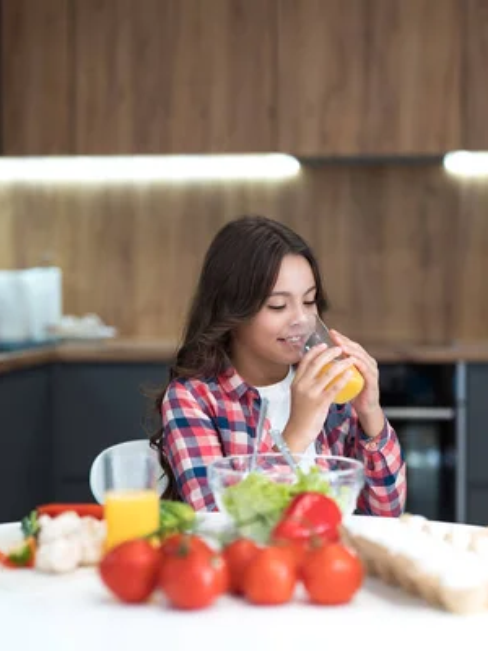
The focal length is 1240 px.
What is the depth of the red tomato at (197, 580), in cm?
115.9
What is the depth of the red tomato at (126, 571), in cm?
118.1
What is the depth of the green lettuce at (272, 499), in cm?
130.3
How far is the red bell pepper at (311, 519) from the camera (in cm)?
126.5
